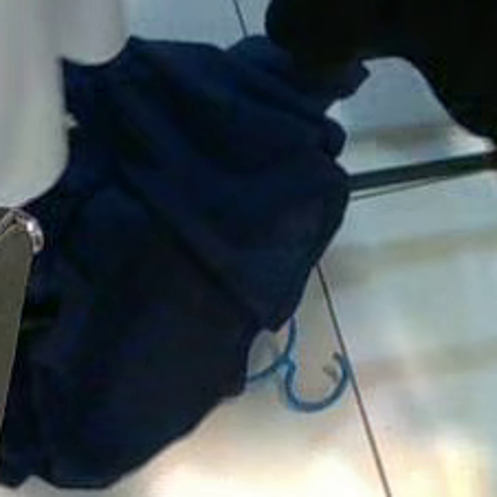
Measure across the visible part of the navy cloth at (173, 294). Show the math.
Physical size ≈ 32.7 cm
Endpoints: (150, 458), (210, 44)
Size in the image = √((210 - 150)² + (458 - 44)²) = 418 px
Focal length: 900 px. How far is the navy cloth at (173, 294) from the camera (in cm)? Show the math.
Depth = focal length · physical size / size in the image = 900 · 32.7 / 418 = 70.4 cm
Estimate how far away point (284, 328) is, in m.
0.768
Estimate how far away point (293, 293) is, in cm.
71.3
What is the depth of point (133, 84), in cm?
69.2
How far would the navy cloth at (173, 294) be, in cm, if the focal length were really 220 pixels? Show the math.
Depth = focal length · physical size / size in the image = 220 · 32.7 / 418 = 17.2 cm
